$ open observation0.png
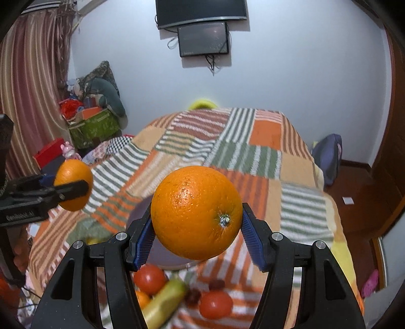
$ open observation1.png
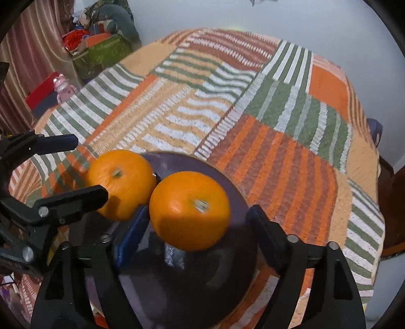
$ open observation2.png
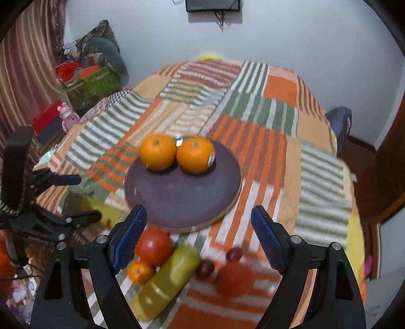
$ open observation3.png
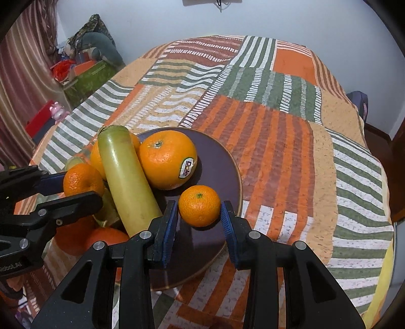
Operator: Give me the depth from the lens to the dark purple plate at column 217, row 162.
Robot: ~0.159 m.
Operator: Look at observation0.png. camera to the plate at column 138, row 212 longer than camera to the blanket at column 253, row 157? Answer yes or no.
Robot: No.
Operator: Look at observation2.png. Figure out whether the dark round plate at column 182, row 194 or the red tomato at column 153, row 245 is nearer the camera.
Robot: The red tomato.
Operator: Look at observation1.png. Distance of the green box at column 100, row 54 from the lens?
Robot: ~0.843 m.
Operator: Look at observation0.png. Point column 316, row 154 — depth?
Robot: ~1.092 m.
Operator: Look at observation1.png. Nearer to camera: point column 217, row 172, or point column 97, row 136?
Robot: Point column 217, row 172.
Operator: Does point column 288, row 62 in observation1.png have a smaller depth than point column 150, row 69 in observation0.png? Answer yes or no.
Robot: Yes.
